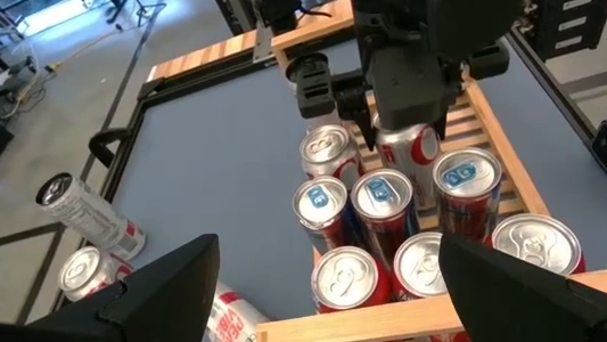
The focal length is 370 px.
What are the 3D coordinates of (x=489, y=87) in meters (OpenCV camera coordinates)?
(0.278, -0.125, 0.562)

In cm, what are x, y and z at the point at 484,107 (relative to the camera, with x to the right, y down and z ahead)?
(24.9, -8.7, 51.6)

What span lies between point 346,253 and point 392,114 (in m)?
0.117

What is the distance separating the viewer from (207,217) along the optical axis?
568 millimetres

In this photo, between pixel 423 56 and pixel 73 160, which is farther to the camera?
pixel 73 160

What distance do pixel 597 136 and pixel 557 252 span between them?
25.1cm

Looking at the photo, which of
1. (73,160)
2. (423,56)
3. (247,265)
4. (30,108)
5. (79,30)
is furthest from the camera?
(79,30)

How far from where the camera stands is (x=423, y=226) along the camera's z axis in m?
0.431

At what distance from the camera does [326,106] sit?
337 millimetres

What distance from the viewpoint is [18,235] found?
2211mm

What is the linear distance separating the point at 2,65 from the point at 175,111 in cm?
409.5

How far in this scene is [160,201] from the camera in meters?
0.631

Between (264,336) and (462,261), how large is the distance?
186 mm

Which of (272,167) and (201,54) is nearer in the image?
(272,167)

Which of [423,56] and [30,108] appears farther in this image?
[30,108]

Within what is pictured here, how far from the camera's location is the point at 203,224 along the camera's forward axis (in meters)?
0.562

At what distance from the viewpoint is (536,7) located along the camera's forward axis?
788 millimetres

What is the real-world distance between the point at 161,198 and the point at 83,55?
13.349 feet

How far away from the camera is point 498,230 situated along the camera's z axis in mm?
276

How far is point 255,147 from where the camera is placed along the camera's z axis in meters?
0.640

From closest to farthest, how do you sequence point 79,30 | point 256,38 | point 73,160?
1. point 256,38
2. point 73,160
3. point 79,30

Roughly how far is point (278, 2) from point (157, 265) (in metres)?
0.736

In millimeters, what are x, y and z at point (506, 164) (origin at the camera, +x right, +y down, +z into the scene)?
(240, -7, 441)
